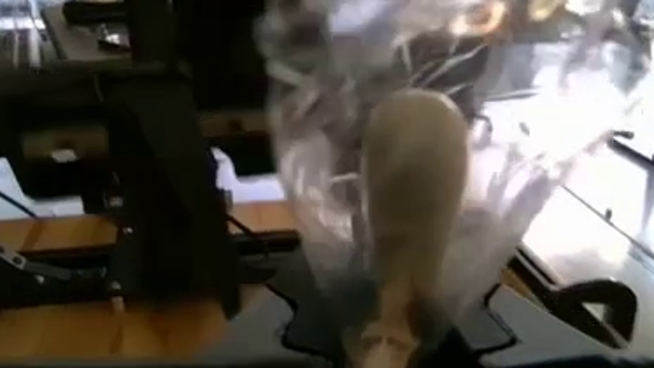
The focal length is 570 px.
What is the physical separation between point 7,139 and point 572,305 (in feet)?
1.708

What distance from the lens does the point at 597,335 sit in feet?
1.743

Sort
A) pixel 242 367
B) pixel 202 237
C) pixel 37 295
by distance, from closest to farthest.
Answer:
pixel 242 367 → pixel 202 237 → pixel 37 295

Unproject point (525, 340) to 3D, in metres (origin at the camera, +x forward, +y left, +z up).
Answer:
(0.063, -0.021, -0.017)

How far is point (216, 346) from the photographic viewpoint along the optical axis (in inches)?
2.43

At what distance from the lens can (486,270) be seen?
70 mm

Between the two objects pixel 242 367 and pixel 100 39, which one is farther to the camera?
pixel 100 39

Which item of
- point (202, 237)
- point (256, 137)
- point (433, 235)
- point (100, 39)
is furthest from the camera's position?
point (100, 39)

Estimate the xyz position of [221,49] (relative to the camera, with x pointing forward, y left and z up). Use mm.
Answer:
(207, 39, 50)

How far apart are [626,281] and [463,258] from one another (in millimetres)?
2415

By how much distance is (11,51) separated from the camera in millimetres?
1095

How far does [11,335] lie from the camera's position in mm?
521

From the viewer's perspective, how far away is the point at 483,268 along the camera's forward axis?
69 mm

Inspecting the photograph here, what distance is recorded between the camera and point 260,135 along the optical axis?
217 millimetres

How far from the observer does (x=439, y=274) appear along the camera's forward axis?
68 mm

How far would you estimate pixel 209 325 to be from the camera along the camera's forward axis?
54.5cm

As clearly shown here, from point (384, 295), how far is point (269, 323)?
0.047ft

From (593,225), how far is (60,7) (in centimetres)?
231.7

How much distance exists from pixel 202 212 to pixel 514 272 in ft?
1.729

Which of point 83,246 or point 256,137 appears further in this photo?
point 83,246

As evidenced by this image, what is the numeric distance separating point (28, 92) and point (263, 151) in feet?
0.283

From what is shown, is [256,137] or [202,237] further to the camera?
[256,137]

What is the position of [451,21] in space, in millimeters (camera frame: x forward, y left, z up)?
(69, -16, 20)
